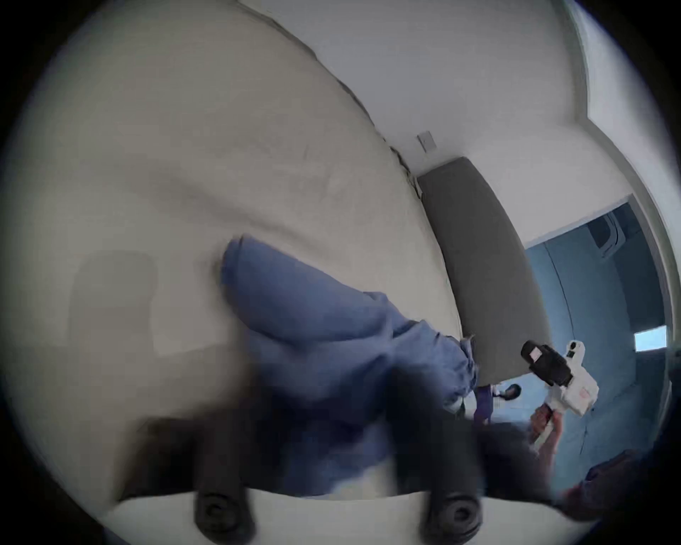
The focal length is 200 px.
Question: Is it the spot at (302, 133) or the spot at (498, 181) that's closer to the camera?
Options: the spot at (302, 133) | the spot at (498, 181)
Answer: the spot at (302, 133)

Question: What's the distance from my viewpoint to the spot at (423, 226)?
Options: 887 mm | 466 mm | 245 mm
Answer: 887 mm

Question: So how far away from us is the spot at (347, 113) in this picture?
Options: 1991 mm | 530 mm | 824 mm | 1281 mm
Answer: 530 mm

